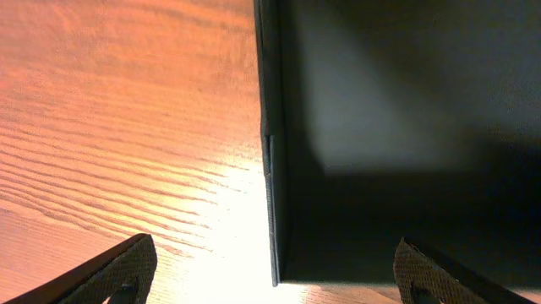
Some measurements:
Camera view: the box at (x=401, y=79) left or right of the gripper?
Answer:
right
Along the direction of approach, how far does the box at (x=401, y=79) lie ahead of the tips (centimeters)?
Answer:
12.2
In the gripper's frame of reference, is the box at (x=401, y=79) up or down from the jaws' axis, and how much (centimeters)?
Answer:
up by 3.4
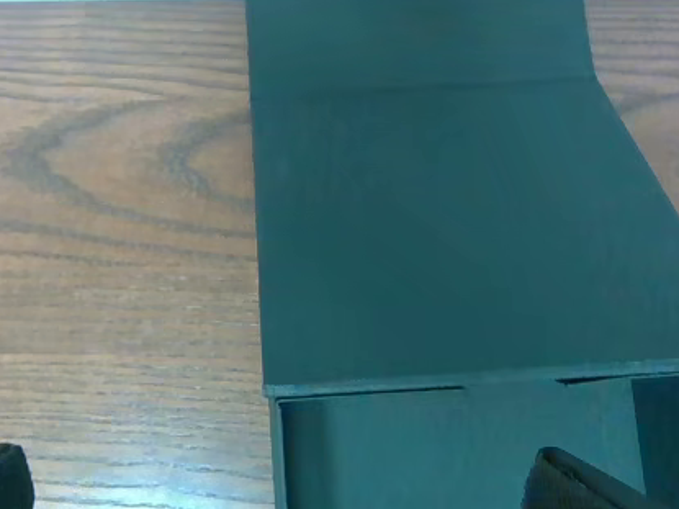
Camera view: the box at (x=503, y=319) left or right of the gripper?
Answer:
right
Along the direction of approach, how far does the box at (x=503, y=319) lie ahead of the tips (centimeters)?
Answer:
12.2
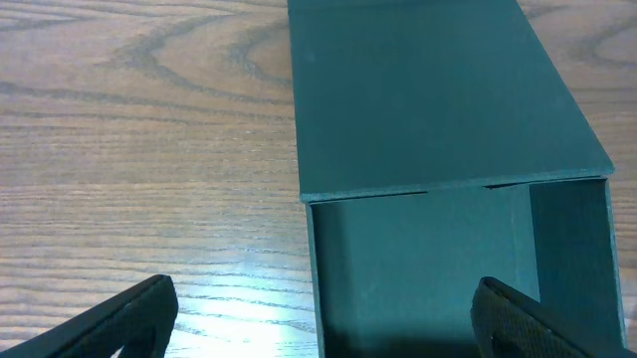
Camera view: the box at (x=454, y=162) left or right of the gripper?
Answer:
right
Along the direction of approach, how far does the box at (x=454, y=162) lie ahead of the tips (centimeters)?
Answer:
12.0
